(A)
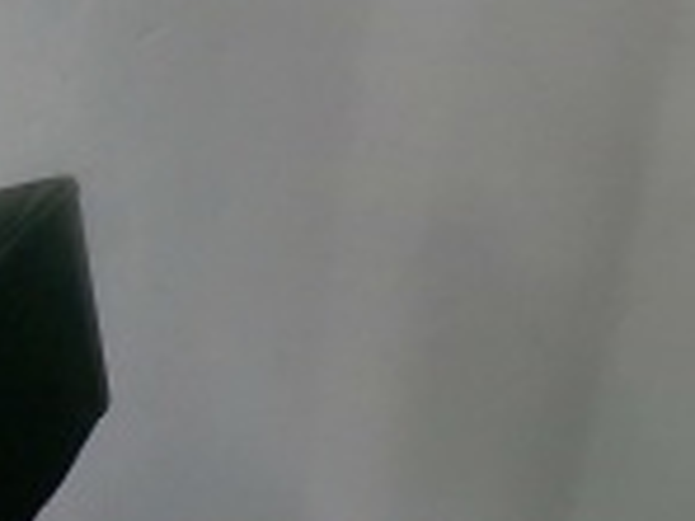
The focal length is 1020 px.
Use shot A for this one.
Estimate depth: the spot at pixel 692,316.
I'd estimate 203 mm.
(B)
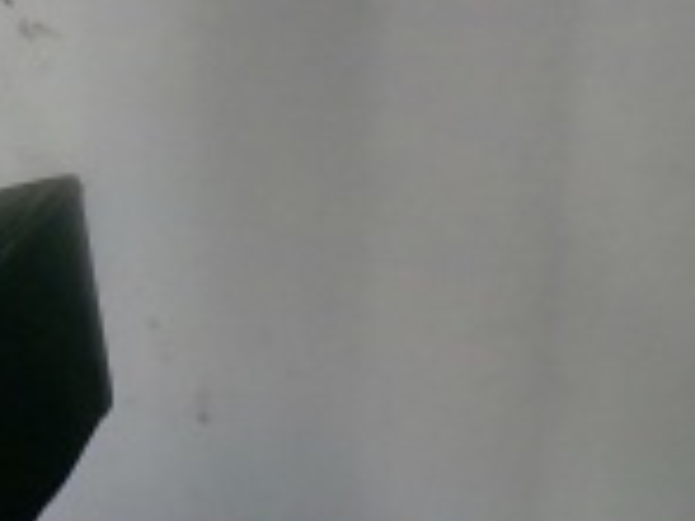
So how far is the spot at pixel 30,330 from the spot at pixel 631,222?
Estimated: 208 mm.
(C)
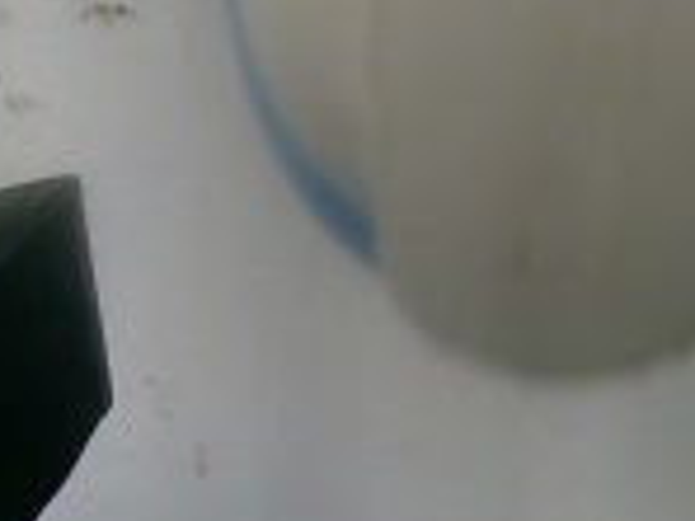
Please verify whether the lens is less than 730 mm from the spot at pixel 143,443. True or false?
true
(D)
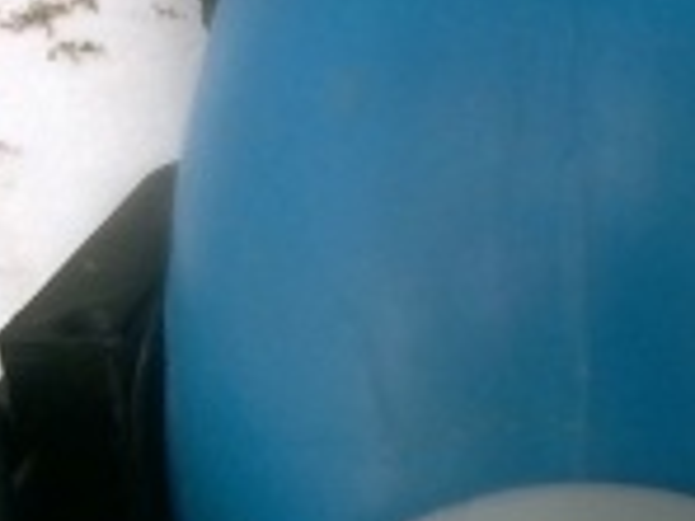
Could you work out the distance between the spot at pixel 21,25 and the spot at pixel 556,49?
roughly 231 mm
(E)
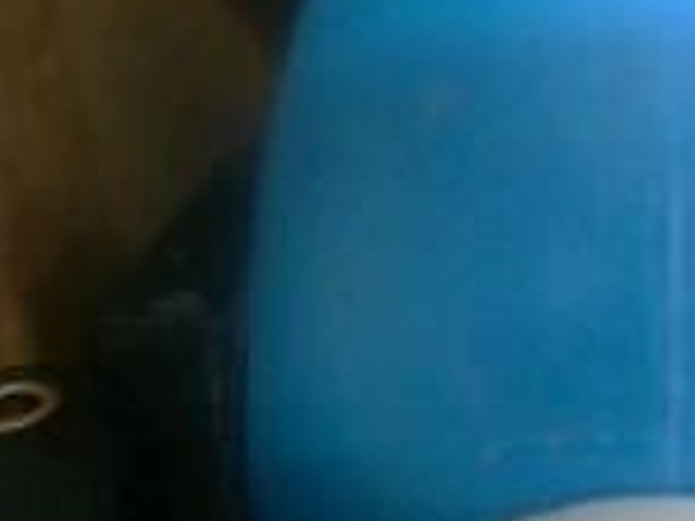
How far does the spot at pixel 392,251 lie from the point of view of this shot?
69 mm, roughly.
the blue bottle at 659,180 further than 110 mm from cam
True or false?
false
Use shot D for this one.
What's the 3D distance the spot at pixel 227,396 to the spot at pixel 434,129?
It's about 22 mm.
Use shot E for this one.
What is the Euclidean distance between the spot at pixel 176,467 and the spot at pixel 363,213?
Estimated: 25 mm.
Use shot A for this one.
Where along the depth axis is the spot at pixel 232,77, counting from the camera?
It's 199 mm away.
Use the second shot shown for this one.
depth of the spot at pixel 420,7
Its depth is about 257 mm.
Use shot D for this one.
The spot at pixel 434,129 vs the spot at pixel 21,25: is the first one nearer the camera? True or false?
true
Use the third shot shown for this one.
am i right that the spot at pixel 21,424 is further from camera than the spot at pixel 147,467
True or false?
false
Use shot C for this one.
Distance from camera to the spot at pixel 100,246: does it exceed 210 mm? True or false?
true
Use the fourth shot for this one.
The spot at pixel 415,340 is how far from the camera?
It's 64 mm away.
